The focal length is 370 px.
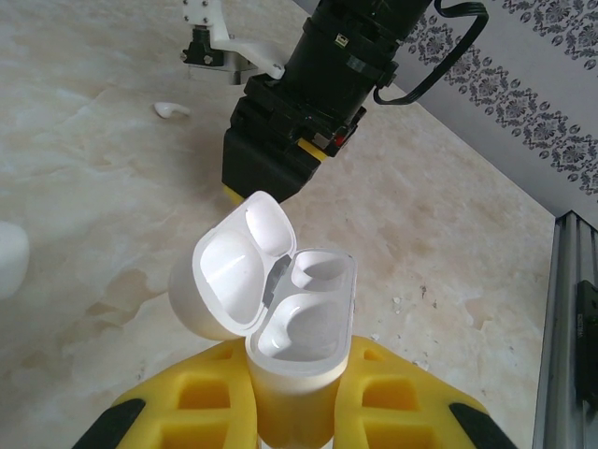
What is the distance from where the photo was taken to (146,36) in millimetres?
394

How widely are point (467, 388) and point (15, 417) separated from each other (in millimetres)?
291

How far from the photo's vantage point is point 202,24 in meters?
0.230

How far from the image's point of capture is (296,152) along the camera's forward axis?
234 millimetres

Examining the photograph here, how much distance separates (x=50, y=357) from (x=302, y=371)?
170 millimetres

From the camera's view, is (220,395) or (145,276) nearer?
(220,395)

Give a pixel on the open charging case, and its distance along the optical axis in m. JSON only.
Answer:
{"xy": [301, 309], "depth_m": 0.088}

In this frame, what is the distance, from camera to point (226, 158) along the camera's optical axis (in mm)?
239

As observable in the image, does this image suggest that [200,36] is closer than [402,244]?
Yes

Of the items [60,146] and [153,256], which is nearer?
[153,256]

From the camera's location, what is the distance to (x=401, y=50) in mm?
685

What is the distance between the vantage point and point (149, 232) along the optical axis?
0.813 feet

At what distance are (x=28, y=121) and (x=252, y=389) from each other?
0.936 ft

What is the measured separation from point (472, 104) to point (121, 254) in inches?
25.62

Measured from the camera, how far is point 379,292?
0.309 m

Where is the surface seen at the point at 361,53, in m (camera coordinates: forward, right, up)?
(0.208, 0.039, 0.099)

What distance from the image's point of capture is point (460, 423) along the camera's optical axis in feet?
0.188

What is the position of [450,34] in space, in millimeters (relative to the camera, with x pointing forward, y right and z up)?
(630, 274, 334)
